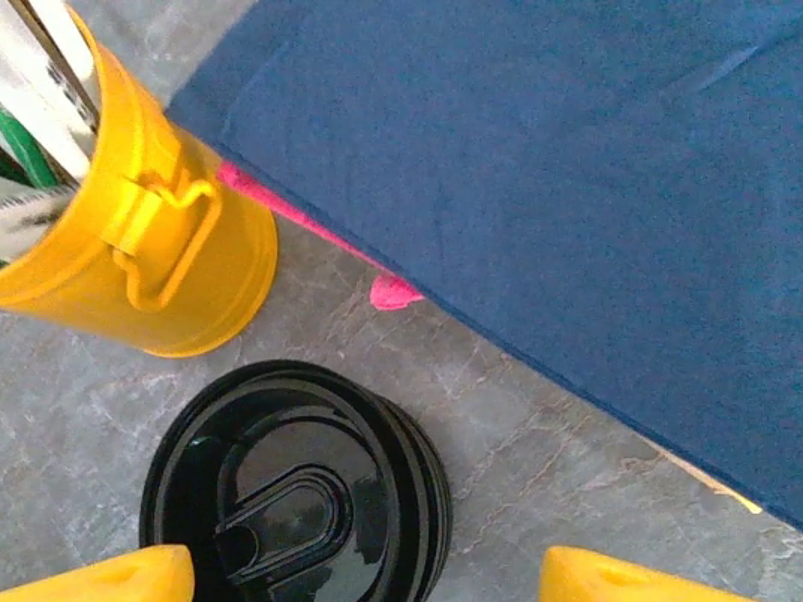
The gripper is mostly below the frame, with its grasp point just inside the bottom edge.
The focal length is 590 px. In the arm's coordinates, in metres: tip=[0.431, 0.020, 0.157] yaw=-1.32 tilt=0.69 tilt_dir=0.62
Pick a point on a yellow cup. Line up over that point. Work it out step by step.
Yellow cup: pixel (165, 255)
Spot straight below the gripper: (446, 524)
Offset right in the picture ≈ -0.083 m
Offset up in the picture ≈ 0.082 m
Picture right, in the arm's axes = (cos(yaw), sin(yaw)) = (cos(-1.32), sin(-1.32)) = (0.248, -0.969)
Picture up, in the arm's axes = (-sin(yaw), cos(yaw)) = (0.969, 0.248)
Move = offset right × picture right + offset up × picture up = -0.083 × (0.248, -0.969) + 0.082 × (0.969, 0.248) = (0.059, 0.101) m
Target = tip + move = (0.431, 0.020) + (0.059, 0.101) = (0.490, 0.121) m
Length of the move = √(0.059² + 0.101²) = 0.117 m
Already lined up (within 0.02 m)? 0.117 ≥ 0.02, so no
